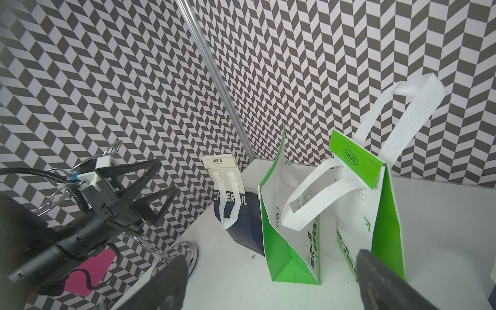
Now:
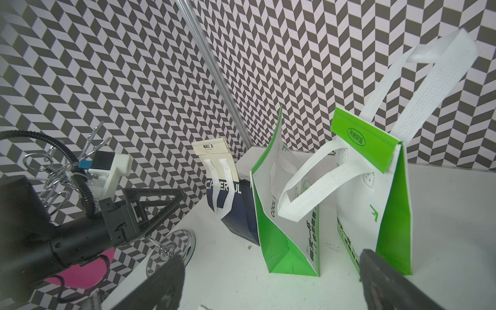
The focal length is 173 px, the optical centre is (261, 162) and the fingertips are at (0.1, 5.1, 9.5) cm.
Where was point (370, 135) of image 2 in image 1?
[361, 156]
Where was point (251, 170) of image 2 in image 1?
[259, 184]
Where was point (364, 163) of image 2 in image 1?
[357, 179]
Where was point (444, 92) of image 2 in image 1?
[421, 123]
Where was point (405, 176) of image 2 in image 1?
[392, 192]
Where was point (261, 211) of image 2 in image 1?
[267, 221]
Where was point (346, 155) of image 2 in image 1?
[342, 171]
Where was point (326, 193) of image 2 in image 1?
[325, 206]
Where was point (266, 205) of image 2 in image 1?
[271, 216]
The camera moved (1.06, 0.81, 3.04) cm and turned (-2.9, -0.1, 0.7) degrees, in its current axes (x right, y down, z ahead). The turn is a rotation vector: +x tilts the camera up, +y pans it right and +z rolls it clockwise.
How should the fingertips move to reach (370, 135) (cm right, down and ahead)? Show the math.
In image 1: (361, 156)
Lens distortion: small, but non-square pixels can throw off triangulation
Estimated depth ~ 18.1 cm
Right of the camera ~ 11.3 cm
Down from the camera ~ -2.6 cm
Offset = (right, down, depth) - fingertips = (11.3, -2.6, 18.1) - (0.1, 5.1, 9.5) = (11.2, -7.7, 8.6) cm
Would closing now pinch that exact spot? no
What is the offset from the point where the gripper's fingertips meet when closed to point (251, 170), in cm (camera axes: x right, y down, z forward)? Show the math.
In image 1: (259, 184)
Lens distortion: small
Corrected for the turn = (259, 184) rotated by (2.9, 0.1, -0.7) degrees = (260, 175)
Parallax in x = 260 - 251 = 9 px, too small to triangulate
Estimated depth ~ 21.3 cm
Right of the camera = (x - centre x) * depth / focal length = (251 - 261) * 21.3 / 173 = -1.2 cm
Down from the camera = (y - centre y) * depth / focal length = (170 - 162) * 21.3 / 173 = 1.0 cm
Offset = (right, down, depth) - fingertips = (-1.2, 1.0, 21.3) - (0.1, 5.1, 9.5) = (-1.3, -4.1, 11.8) cm
Would closing now pinch that exact spot? no
